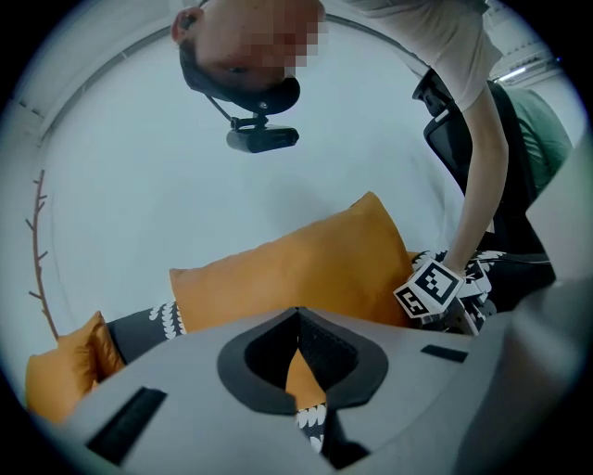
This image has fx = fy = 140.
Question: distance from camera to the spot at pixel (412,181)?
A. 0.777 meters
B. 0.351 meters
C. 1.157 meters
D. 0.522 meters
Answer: D

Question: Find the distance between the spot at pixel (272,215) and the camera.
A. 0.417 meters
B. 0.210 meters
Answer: A

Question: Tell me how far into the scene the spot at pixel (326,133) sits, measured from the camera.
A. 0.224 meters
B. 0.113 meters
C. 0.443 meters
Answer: C

